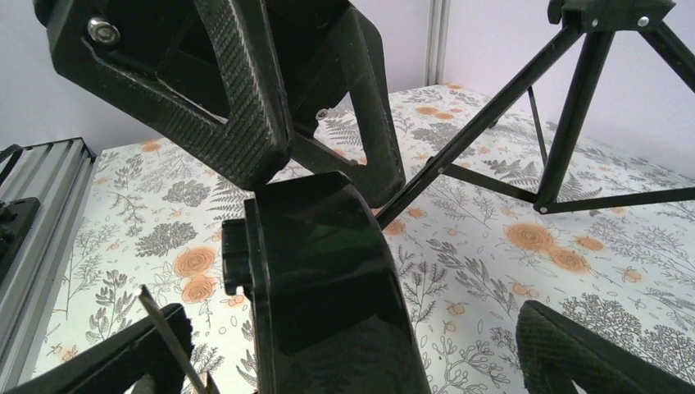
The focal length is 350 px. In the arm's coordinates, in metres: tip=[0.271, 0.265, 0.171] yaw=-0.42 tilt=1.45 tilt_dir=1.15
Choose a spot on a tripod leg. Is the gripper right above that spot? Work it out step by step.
Tripod leg: pixel (597, 43)
Going straight down, the gripper lands at: (356, 325)
Offset right in the picture ≈ 0.181 m
Offset up in the picture ≈ 0.228 m
Picture right, in the arm's axes = (cos(yaw), sin(yaw)) = (cos(-0.42), sin(-0.42)) = (0.913, -0.408)
Picture up, in the arm's axes = (-sin(yaw), cos(yaw)) = (0.408, 0.913)
Move = offset right · picture right + offset up · picture up = 0.181 · (0.913, -0.408) + 0.228 · (0.408, 0.913) = (0.258, 0.134) m
Goal = tip + move = (0.271, 0.265) + (0.258, 0.134) = (0.529, 0.399) m
Distance to move = √(0.258² + 0.134²) = 0.291 m
Lined up (within 0.02 m)? 0.291 ≥ 0.02, so no
